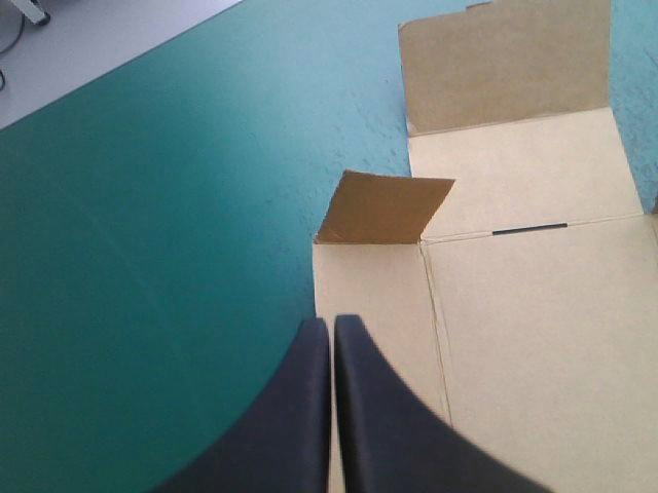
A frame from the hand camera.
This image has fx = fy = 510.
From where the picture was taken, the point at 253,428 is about 0.07m away.
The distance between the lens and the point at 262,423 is 0.08m.
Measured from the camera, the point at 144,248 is 0.50m away.
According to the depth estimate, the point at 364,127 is 0.50m from the camera.
